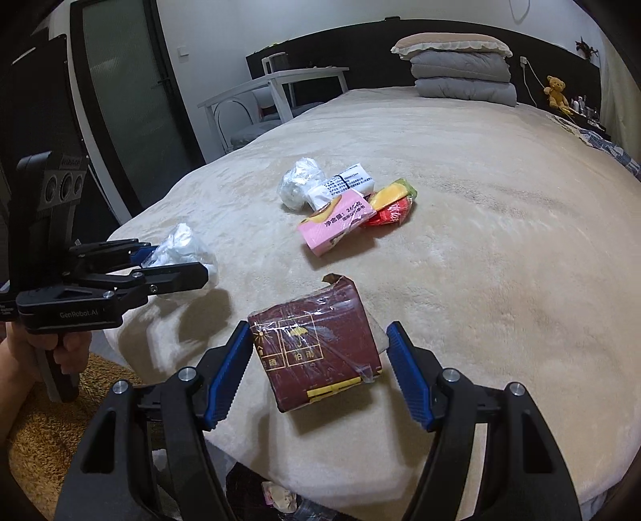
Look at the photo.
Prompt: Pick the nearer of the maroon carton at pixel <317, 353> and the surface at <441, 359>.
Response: the maroon carton at pixel <317, 353>

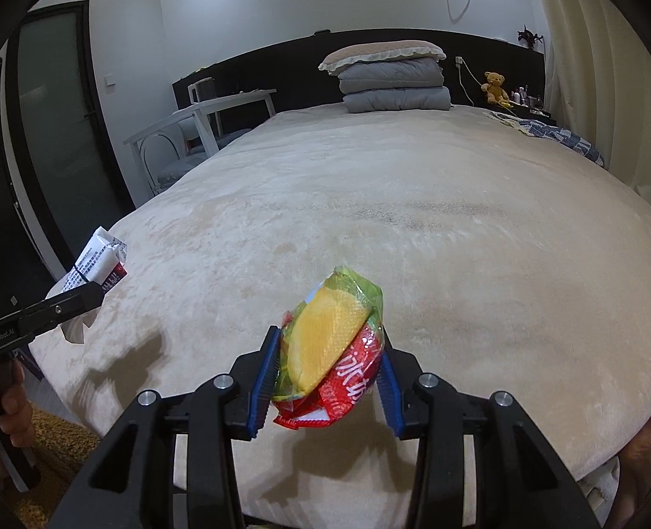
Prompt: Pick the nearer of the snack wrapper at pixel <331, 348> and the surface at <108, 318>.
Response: the snack wrapper at pixel <331, 348>

